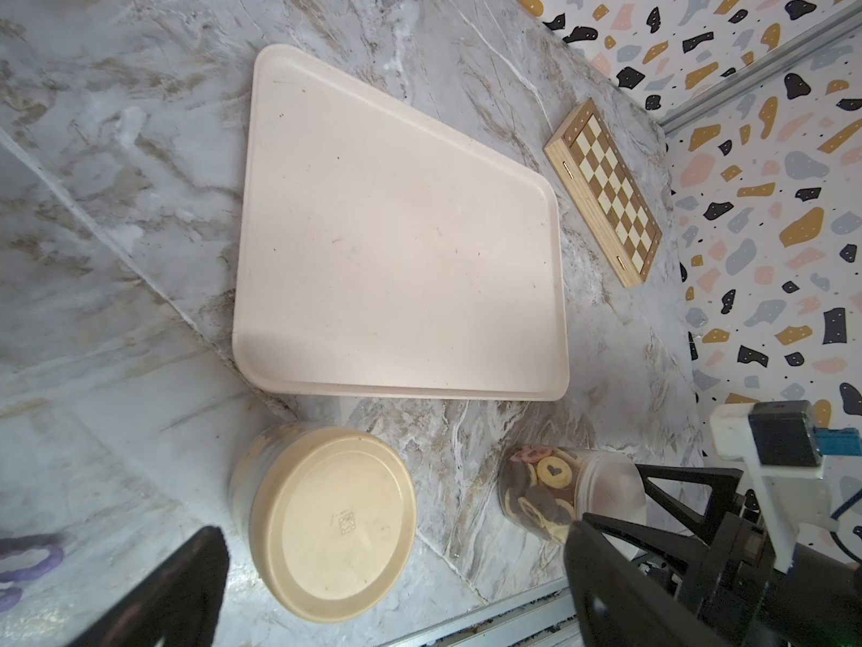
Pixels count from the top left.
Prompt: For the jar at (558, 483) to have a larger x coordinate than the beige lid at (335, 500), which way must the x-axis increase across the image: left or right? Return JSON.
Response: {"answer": "right"}

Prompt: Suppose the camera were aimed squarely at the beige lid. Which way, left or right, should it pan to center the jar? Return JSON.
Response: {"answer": "right"}

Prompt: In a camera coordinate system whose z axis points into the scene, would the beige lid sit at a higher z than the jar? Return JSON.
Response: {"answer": "no"}

